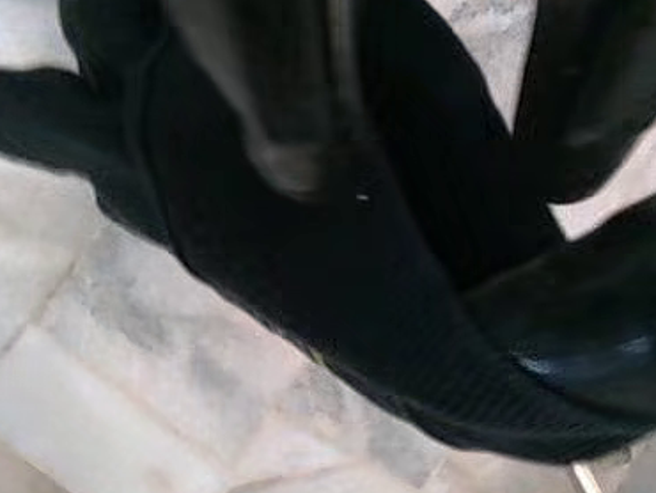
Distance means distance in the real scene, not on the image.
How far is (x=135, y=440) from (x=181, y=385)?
0.249 feet

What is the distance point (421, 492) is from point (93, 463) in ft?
1.357

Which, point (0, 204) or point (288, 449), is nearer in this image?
point (0, 204)

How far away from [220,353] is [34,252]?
0.217 m

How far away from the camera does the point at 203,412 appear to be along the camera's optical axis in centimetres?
80.1

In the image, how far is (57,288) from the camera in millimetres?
719

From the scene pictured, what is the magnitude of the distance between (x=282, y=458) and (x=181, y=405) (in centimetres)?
14.3

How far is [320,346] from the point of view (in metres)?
0.130

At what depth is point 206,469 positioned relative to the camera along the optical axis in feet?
2.689

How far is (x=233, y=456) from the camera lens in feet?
2.711

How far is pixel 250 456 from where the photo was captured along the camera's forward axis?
83.3 cm

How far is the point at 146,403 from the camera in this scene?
0.778 metres

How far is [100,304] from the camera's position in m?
0.736

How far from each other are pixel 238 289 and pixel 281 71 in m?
0.074

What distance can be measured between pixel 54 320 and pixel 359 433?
1.237 ft

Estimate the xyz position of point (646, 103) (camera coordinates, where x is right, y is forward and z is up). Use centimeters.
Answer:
(3.7, 7.9, 1.7)

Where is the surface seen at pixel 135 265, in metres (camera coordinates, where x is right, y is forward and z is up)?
(-0.193, 0.737, -0.019)

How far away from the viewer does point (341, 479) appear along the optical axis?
0.882m

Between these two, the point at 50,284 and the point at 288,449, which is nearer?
the point at 50,284

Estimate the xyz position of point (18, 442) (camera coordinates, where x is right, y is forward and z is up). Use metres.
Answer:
(-0.312, 0.747, -0.199)
